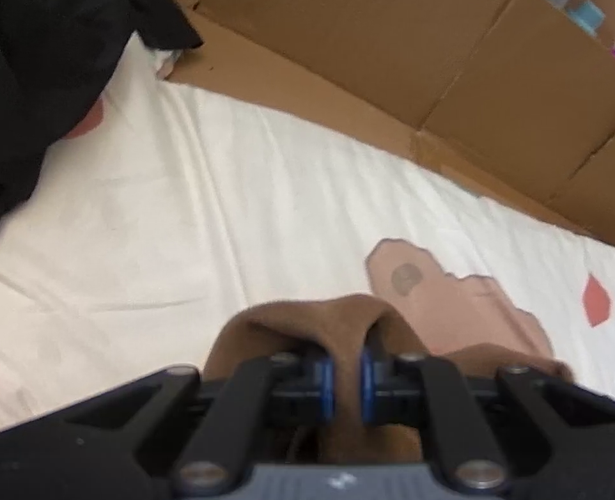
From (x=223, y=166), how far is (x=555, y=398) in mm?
280

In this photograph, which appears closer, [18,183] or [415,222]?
[18,183]

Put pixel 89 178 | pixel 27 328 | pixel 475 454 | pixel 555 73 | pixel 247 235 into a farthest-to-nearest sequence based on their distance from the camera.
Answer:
pixel 555 73
pixel 247 235
pixel 89 178
pixel 27 328
pixel 475 454

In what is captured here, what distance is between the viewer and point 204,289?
26.6cm

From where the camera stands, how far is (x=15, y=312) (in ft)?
0.665

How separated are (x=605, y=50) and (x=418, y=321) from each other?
37.0 centimetres

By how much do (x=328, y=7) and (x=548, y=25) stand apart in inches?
9.25

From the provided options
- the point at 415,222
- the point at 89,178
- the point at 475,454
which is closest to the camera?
the point at 475,454

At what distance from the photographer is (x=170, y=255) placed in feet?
0.871

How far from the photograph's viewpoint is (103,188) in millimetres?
255

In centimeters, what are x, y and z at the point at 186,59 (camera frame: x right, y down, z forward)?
(-11.9, -18.1, 41.7)

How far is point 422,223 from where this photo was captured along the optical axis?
391 millimetres

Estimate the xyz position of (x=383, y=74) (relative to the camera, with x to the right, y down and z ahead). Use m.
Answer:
(0.082, -0.192, 0.487)

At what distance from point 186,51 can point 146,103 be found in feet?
0.543

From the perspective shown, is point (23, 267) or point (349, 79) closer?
point (23, 267)

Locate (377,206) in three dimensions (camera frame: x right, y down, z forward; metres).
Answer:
(0.057, -0.035, 0.379)

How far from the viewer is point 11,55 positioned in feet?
0.633

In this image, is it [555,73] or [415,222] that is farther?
[555,73]

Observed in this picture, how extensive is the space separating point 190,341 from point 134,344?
0.032 meters

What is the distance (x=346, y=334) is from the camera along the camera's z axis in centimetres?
12.2

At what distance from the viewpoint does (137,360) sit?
0.227 meters

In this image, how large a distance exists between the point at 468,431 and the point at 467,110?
0.493 metres

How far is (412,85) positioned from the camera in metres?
0.490
